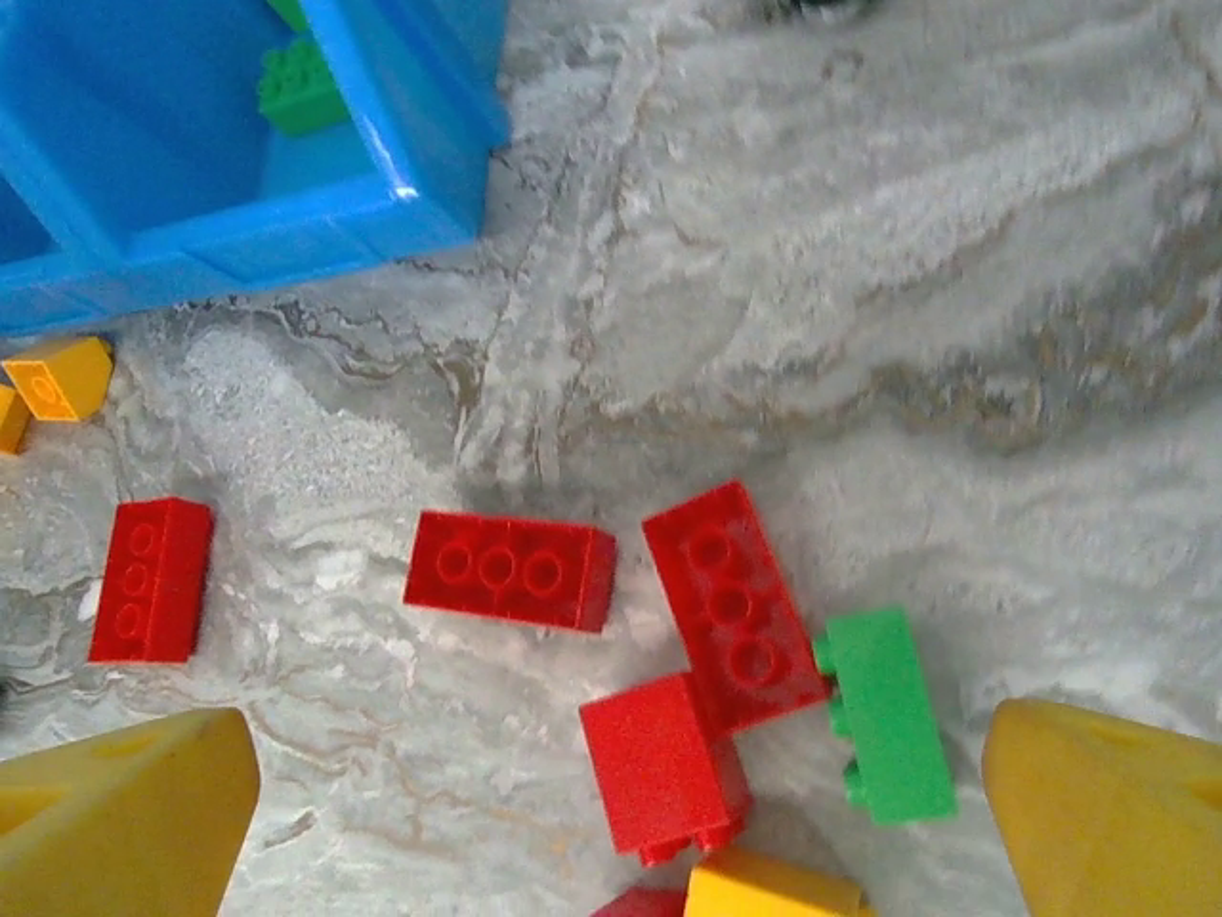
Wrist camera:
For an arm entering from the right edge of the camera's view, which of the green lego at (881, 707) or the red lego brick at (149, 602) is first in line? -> The green lego.
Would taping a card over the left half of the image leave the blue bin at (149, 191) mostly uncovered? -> No.
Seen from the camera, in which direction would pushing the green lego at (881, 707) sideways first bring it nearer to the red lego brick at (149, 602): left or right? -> Left.
